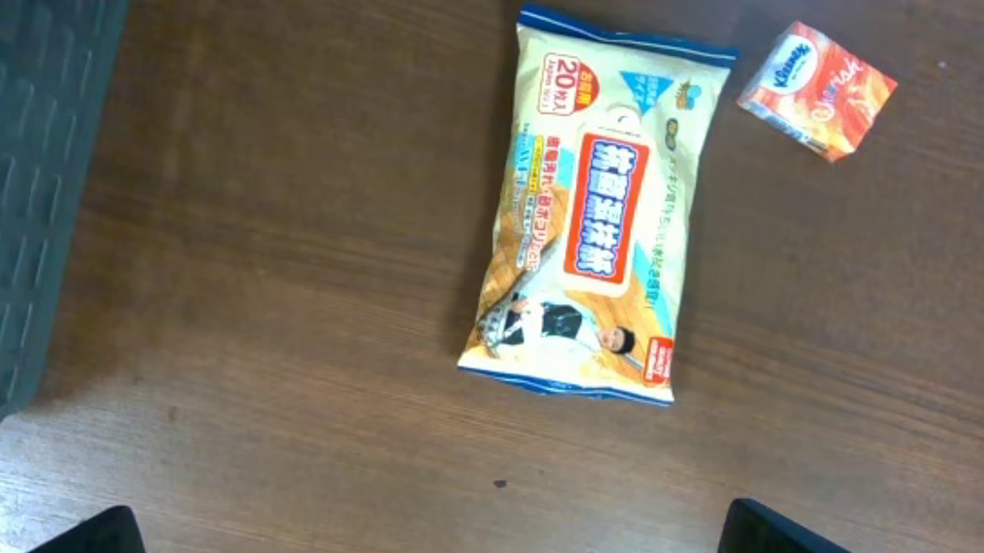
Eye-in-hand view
Question: Suppose the image is a map with north at the bottom. Is the small orange packet seen at [816, 89] north of the flat yellow pack?
Answer: no

Question: If this photo were mirrored horizontally, would the flat yellow pack appear to the left or right of the small orange packet seen at [816, 89]?
Answer: right

Question: Suppose the small orange packet seen at [816, 89] gets packed so it sits right over the flat yellow pack. In the photo, does the small orange packet seen at [816, 89] move right or left?
Answer: left

